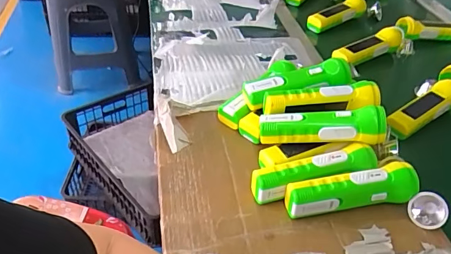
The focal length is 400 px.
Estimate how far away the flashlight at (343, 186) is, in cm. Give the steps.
Endpoints: (285, 208), (419, 178)
Real span ≈ 16.6 cm
Span in the image = sqrt((419 - 285)^2 + (208 - 178)^2) = 137 px
Depth = focal length * real span / span in the image = 400 * 16.6 / 137 = 48.5 cm
